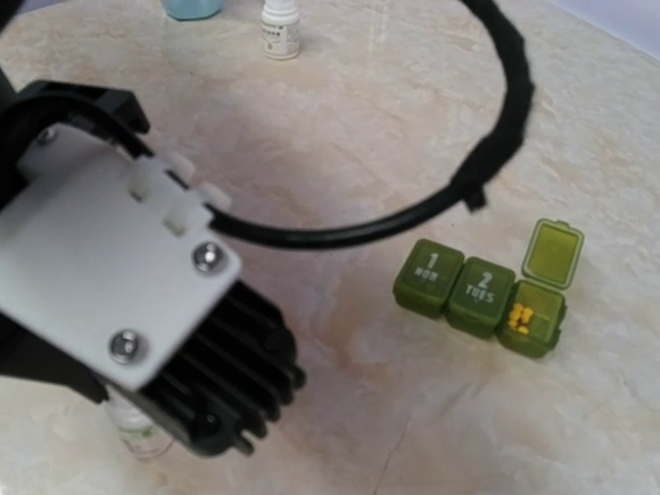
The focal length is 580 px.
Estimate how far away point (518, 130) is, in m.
0.116
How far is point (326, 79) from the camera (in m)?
0.484
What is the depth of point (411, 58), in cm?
51.4
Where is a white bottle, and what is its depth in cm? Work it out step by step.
Position in the image: (281, 34)
Endpoints: (262, 30), (298, 30)
Size in the image = 298 - 262 = 36 px
Physical size ≈ 3.2 cm
Depth = focal length · physical size / size in the image = 580 · 3.2 / 36 = 51.6 cm
